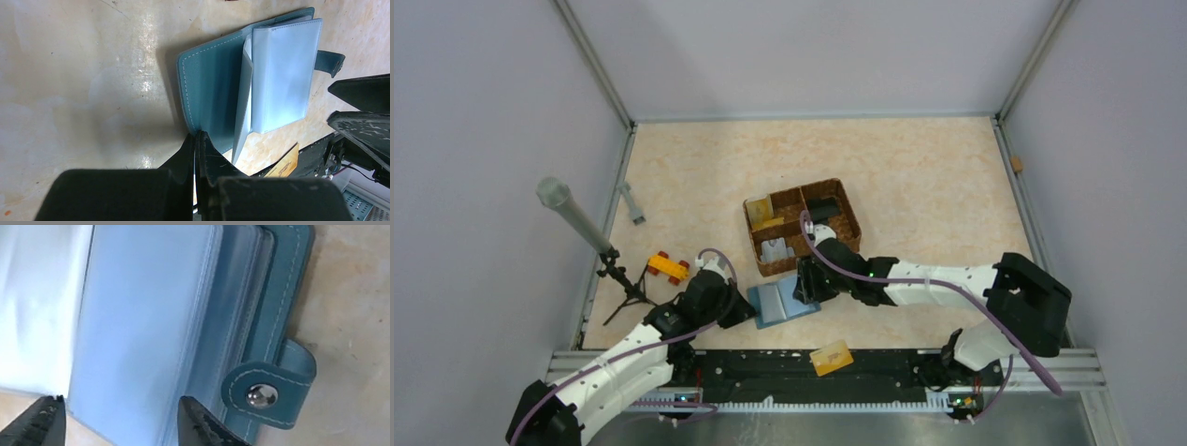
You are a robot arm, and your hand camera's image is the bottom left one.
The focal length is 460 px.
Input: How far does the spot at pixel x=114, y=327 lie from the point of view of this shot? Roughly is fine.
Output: 0.18 m
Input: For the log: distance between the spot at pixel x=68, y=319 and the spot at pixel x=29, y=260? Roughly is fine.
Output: 0.03 m
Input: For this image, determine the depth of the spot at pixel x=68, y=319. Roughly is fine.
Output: 0.19 m
